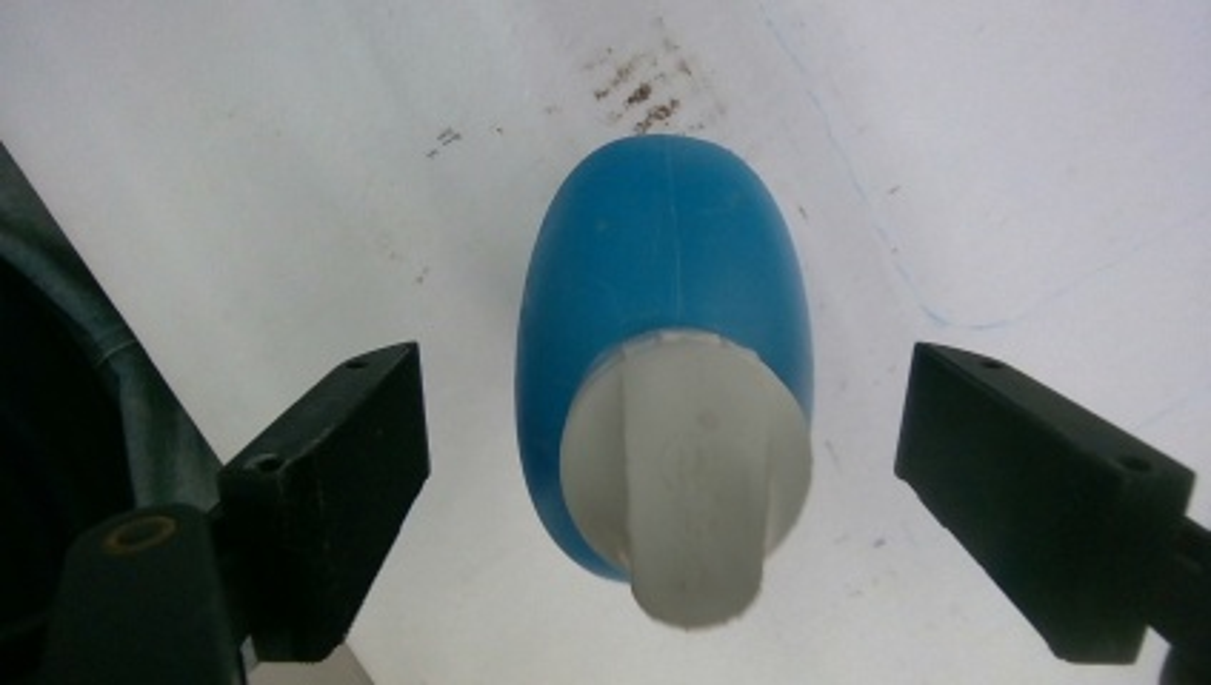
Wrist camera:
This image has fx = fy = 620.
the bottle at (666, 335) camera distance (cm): 6.8
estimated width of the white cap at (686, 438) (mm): 31
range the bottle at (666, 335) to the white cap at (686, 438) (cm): 1.3
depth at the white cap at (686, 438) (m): 0.072
